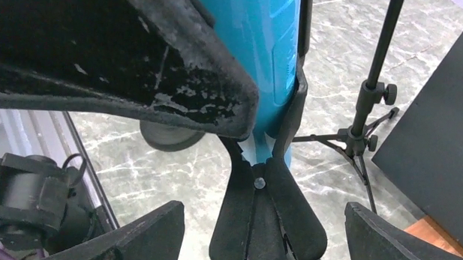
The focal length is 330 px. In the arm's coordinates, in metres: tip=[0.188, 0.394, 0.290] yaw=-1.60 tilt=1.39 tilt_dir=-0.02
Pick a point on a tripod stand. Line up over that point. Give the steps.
Tripod stand: at (354, 135)
Going straight down, the gripper lands at: (262, 208)
Gap right in the image ≈ 0.091 m
Gap up in the image ≈ 0.179 m
Image right, in the arm's axes = (cos(yaw), sin(yaw)) = (cos(-1.60), sin(-1.60)) = (-0.029, -1.000)
Image up, in the arm's axes = (-sin(yaw), cos(yaw)) = (1.000, -0.029)
Move = gap right * image right + gap up * image up = 0.091 * (-0.029, -1.000) + 0.179 * (1.000, -0.029) = (0.176, -0.096) m
Target = tip + move = (0.188, 0.394) + (0.176, -0.096) = (0.364, 0.298) m
Distance to move = sqrt(0.176^2 + (-0.096)^2) = 0.200 m
Lined up already (within 0.02 m)? 0.200 >= 0.02, so no
